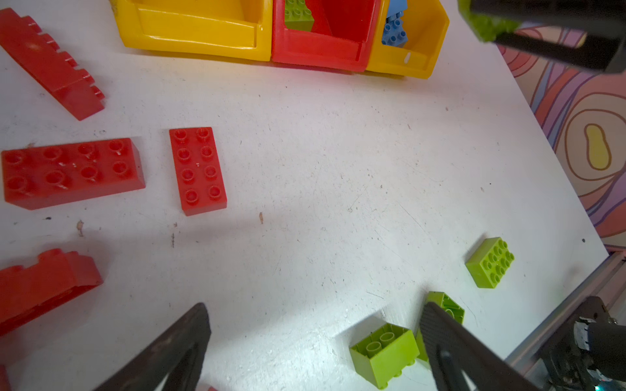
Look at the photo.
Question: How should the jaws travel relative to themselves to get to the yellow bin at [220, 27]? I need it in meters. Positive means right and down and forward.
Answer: -0.081, -0.122, 0.175

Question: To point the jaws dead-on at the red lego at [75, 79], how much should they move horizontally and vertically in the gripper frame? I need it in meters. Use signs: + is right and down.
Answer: -0.160, -0.085

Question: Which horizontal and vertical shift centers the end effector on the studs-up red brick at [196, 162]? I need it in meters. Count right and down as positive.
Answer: -0.093, -0.029

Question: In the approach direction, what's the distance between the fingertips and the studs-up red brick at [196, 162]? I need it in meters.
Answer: 0.107

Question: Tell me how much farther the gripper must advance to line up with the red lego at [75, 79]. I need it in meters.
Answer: 0.105

